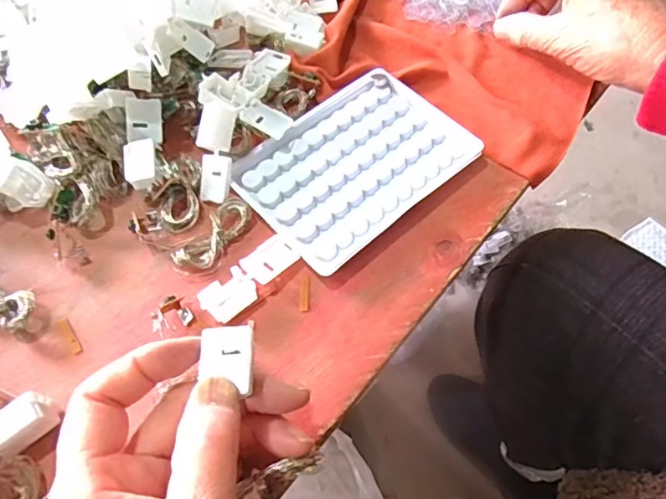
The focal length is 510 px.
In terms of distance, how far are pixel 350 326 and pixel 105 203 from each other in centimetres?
16.4

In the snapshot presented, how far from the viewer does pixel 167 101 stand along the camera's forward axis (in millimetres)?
330

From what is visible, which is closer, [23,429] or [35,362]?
[23,429]

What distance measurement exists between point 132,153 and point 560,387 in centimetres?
29.3

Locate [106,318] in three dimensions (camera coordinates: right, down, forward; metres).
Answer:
(-0.118, 0.036, 0.281)

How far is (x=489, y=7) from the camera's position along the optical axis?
37.9 centimetres

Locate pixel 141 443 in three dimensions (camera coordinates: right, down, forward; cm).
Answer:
(-7.1, 7.2, 19.8)

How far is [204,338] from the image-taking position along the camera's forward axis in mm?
207

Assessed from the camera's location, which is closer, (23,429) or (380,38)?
(23,429)

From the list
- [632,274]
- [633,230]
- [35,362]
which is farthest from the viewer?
[633,230]

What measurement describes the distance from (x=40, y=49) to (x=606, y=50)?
32.5 centimetres

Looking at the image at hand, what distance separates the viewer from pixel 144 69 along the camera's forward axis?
12.10 inches

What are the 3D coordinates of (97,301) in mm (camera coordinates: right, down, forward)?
(-125, 28, 286)

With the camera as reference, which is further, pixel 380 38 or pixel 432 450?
pixel 432 450

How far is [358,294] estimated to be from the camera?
27.4 centimetres

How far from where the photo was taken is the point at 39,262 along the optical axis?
30.1 cm

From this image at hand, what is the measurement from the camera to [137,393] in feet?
0.660

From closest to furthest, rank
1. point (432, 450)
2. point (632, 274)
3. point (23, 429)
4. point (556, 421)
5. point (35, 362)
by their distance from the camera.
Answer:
point (23, 429) → point (35, 362) → point (632, 274) → point (556, 421) → point (432, 450)

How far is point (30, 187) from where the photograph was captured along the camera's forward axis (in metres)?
0.303

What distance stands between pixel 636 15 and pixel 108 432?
13.09 inches

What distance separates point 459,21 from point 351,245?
0.701ft

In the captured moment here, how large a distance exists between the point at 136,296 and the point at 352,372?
0.124 metres

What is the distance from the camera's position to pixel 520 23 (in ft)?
1.112
